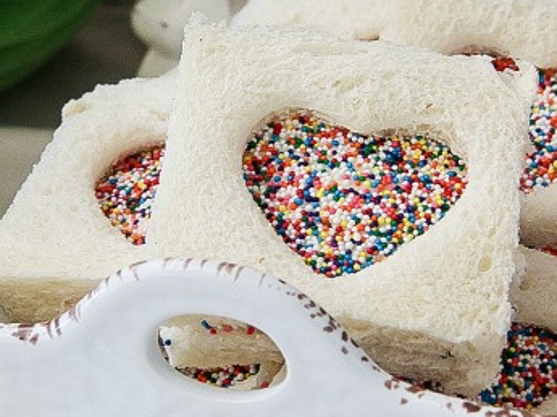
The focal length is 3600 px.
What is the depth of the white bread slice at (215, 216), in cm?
97.2
